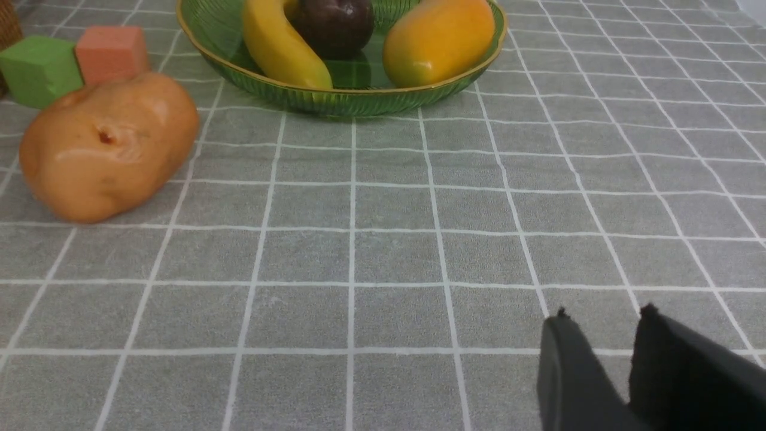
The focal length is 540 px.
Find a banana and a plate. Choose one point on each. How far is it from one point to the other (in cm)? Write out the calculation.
Banana: at (283, 54), depth ≈ 37.8 cm
Plate: at (365, 96), depth ≈ 35.5 cm
Gap across the image ≈ 6.7 cm
Depth gap = 37.8 − 35.5 = 2.3 cm
Straight-line distance = √(gap across the image² + depth gap²) = √(6.7² + 2.3²) = 7.1 cm
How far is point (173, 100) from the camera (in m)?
0.298
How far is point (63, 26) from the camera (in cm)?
45.1
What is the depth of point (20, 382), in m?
0.225
